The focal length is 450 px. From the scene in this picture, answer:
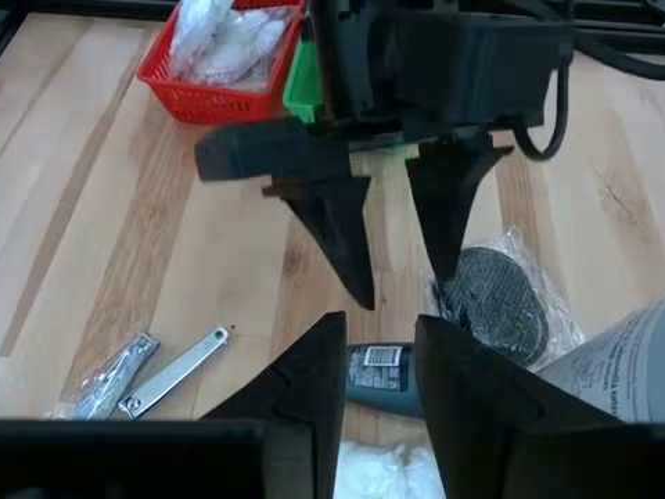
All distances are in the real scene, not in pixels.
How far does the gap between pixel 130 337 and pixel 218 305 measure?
0.208 feet

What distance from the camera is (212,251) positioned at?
1.157ft

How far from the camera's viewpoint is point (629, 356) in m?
0.135

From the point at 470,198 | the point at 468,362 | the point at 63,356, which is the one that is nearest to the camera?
the point at 468,362

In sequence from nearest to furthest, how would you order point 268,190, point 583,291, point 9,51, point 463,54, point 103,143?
point 463,54, point 268,190, point 583,291, point 103,143, point 9,51

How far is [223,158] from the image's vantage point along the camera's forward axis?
0.161m

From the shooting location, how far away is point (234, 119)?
15.74 inches

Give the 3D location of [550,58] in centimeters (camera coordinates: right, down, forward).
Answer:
(8.1, -7.1, 16.5)

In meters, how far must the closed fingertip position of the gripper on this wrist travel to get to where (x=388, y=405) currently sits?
0.184

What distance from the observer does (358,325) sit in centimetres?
32.5

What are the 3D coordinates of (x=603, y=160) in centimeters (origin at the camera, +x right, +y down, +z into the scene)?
(24.8, -8.2, 40.6)

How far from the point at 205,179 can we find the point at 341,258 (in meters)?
0.074

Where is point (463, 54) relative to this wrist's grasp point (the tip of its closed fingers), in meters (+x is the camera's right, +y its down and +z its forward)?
(0.033, -0.086, 0.045)

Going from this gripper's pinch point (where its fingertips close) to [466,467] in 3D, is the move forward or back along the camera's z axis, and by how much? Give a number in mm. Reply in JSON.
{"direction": "back", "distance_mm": 35}

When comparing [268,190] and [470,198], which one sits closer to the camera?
[268,190]

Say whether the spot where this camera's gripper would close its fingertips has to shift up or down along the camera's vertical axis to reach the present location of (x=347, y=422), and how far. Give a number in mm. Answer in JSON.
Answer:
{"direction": "down", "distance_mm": 93}

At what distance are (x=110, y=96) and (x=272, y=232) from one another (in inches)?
8.88

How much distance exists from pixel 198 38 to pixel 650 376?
399 millimetres

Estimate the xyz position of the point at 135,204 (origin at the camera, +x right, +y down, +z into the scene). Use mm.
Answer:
(-163, -37, 374)

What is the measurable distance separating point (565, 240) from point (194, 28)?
14.09 inches

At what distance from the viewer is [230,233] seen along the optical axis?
36.2 centimetres

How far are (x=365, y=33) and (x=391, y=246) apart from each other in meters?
0.194

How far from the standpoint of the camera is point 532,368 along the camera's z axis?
0.305 metres

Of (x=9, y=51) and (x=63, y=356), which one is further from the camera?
(x=9, y=51)

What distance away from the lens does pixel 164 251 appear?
1.154ft

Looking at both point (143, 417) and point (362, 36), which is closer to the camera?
point (362, 36)

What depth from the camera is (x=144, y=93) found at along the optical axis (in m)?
0.439
